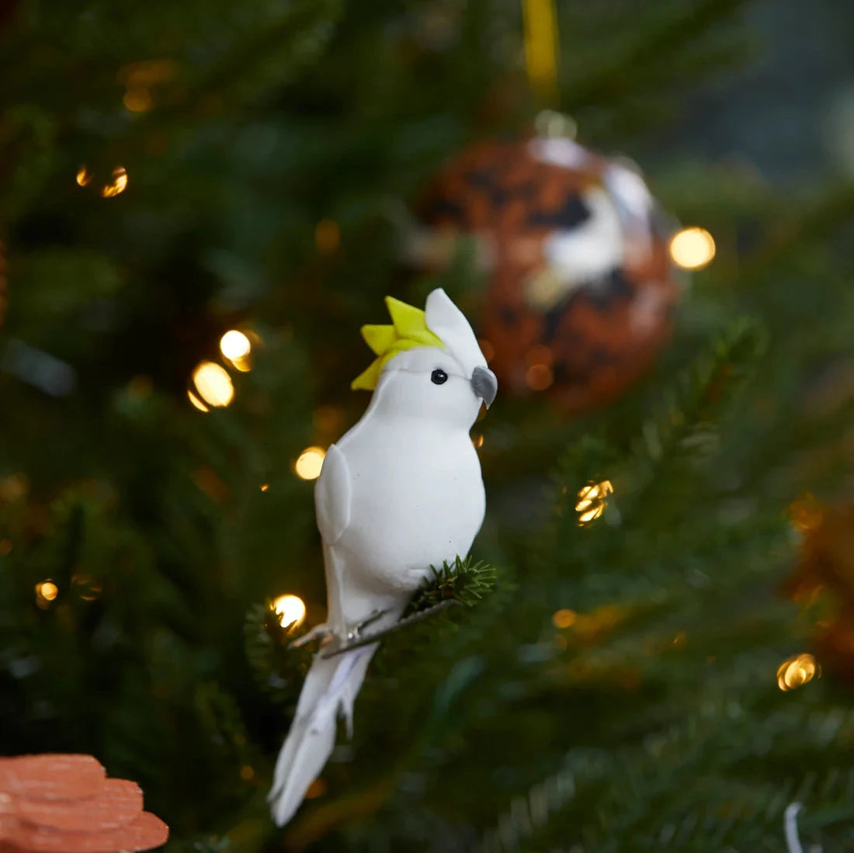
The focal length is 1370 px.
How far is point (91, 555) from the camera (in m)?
0.310
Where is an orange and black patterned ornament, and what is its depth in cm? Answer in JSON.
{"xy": [557, 263], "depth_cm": 38.5}
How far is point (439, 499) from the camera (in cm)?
24.9
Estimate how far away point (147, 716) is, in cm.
33.1
